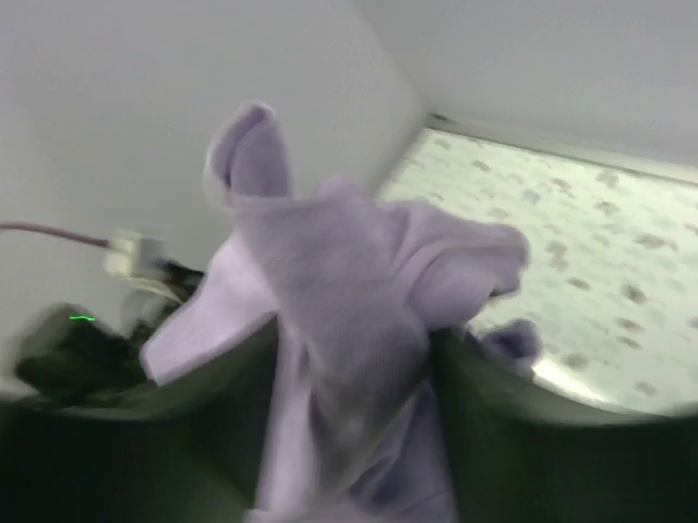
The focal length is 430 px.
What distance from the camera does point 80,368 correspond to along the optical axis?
1.166 feet

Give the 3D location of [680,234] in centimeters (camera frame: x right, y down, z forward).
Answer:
(37.5, -3.9, 49.3)

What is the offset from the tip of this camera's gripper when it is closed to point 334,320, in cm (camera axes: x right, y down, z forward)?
(-0.5, -0.3, -2.9)

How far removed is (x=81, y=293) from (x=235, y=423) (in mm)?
684

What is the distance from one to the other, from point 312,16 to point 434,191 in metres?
0.353

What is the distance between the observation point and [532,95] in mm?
622

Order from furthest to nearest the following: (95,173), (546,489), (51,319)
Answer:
(95,173), (51,319), (546,489)

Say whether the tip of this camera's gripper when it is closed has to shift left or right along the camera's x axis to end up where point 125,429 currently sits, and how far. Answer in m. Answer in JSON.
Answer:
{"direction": "left", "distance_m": 0.026}

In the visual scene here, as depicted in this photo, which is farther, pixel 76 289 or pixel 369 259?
pixel 76 289

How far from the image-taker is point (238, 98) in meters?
0.677

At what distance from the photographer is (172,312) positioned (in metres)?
0.427

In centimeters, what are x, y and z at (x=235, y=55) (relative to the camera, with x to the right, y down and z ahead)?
(-18.8, -32.6, 65.0)

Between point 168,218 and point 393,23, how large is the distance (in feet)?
1.585

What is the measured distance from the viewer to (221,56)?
642 millimetres

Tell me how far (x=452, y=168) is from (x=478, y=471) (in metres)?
0.738

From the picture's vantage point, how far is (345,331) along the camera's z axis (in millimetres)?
120

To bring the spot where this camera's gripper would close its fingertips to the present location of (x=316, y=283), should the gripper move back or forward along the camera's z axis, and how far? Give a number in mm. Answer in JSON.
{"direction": "back", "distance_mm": 28}

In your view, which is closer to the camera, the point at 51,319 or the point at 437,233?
the point at 437,233

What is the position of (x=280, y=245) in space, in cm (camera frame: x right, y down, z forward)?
(-2.2, -0.6, 12.2)

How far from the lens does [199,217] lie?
0.713 meters

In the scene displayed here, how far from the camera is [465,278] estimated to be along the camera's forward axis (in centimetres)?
12.5

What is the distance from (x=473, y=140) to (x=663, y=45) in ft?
1.210

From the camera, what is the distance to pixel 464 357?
0.335 ft

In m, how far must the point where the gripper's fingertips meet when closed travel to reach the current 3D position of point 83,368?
0.317

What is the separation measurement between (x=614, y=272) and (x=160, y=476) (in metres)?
0.572

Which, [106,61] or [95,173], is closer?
[106,61]

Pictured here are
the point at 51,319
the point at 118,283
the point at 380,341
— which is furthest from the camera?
the point at 118,283
